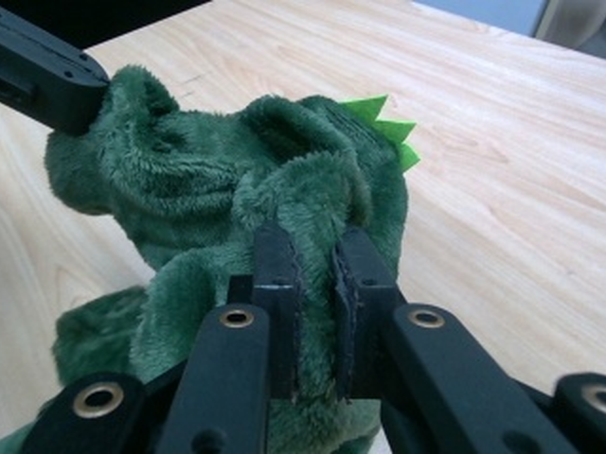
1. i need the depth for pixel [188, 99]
37 cm
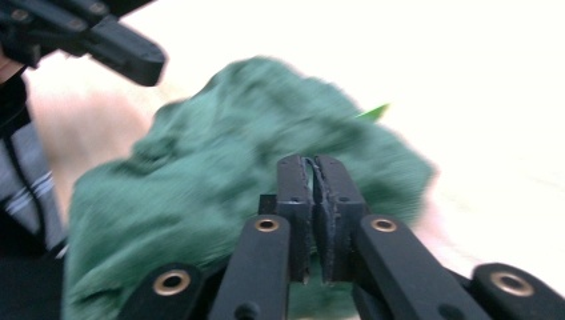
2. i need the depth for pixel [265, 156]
16 cm
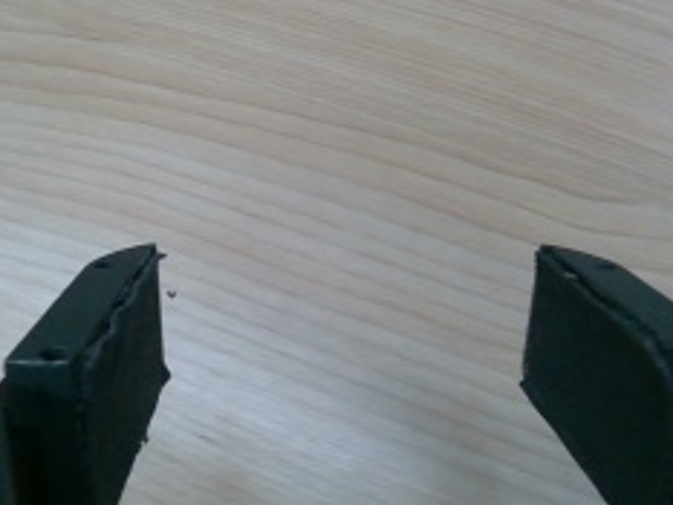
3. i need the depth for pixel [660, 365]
7 cm
